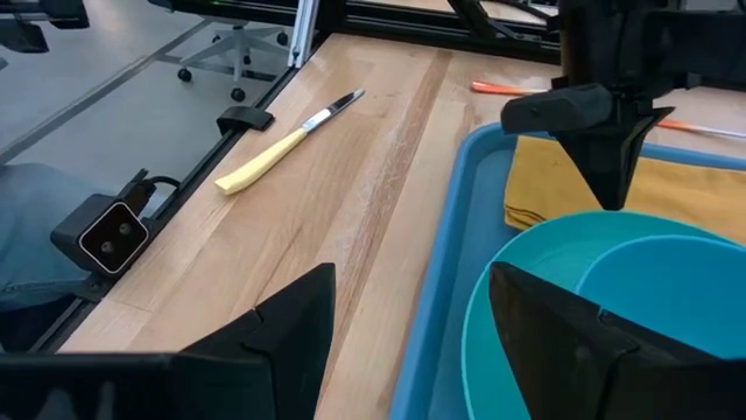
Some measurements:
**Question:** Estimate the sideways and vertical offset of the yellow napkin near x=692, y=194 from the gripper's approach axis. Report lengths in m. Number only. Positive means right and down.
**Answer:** [+0.273, +0.046]

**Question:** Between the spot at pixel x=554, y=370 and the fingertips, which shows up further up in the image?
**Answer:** The fingertips

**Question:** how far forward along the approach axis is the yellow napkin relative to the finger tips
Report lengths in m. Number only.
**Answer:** 0.224

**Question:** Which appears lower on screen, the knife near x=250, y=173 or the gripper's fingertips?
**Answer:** The gripper's fingertips

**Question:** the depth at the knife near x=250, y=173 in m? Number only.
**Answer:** 0.350

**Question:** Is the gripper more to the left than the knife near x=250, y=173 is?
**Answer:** Nope

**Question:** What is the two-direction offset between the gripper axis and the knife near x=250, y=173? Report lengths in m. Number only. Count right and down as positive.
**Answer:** [-0.126, +0.033]

